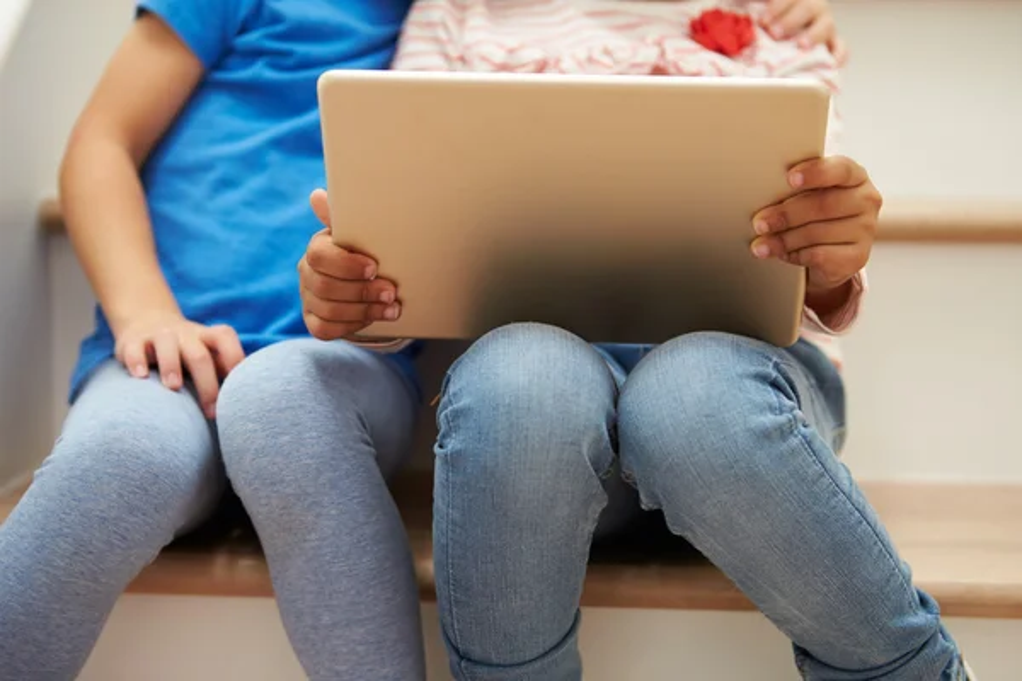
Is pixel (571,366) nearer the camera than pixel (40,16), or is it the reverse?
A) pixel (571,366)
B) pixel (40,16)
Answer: A)
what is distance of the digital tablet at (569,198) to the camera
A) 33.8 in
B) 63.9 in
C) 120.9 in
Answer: A)
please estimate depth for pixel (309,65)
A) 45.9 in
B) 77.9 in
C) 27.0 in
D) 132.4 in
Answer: A)
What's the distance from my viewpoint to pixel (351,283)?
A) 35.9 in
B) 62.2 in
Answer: A)
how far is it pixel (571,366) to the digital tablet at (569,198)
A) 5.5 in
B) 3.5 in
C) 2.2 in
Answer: B)
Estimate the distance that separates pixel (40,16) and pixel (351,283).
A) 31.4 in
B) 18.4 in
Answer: B)
